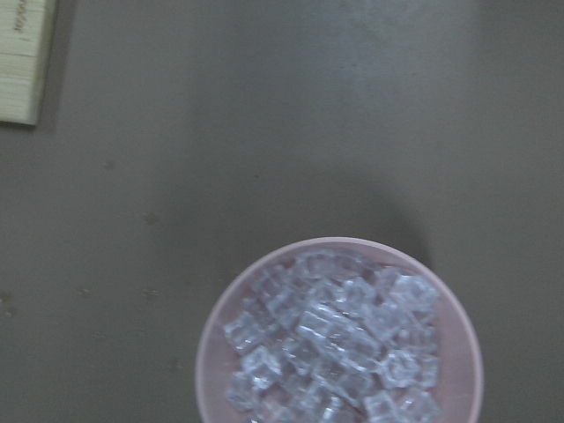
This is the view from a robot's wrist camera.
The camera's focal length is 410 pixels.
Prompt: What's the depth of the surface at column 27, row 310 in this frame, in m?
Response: ~0.410 m

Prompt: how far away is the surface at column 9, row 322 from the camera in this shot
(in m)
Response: ~0.411 m

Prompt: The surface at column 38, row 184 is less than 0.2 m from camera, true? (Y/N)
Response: N

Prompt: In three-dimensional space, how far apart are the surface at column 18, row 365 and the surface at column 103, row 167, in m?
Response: ~0.218 m

